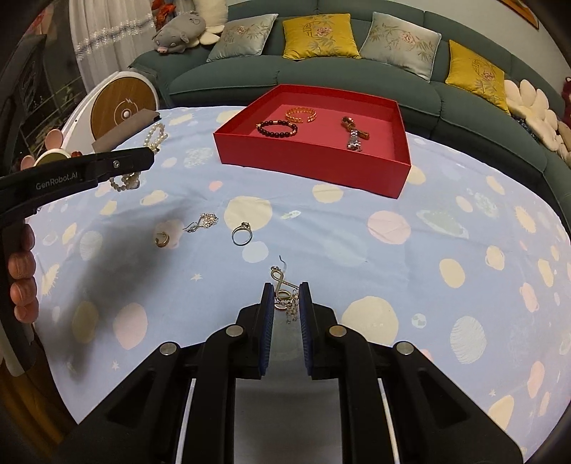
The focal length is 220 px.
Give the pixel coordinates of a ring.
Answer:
[242, 234]

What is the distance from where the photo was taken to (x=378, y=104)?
34.3 centimetres

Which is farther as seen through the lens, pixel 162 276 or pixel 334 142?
pixel 334 142

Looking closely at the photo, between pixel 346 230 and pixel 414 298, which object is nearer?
pixel 414 298

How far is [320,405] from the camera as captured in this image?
0.118 meters

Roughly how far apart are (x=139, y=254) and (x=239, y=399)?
18.1 cm

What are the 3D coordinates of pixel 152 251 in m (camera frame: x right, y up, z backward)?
(-0.144, -0.022, -0.206)

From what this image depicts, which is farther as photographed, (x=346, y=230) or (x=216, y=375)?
(x=346, y=230)

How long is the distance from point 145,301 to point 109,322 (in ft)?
0.173

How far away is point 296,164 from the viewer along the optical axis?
24.9 cm

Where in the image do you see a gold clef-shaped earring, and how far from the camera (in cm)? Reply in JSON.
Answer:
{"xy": [284, 287], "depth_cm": 17.8}

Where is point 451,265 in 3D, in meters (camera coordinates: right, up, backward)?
(0.169, -0.034, -0.176)

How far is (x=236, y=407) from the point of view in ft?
0.387

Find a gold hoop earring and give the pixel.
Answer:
(162, 238)

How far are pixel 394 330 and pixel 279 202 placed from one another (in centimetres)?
17.1

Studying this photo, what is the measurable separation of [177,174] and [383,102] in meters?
0.384

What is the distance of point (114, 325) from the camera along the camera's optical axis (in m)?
0.153

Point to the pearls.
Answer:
(157,136)

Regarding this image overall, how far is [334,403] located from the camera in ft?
0.386

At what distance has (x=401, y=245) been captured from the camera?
195mm

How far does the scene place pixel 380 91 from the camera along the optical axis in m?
0.668
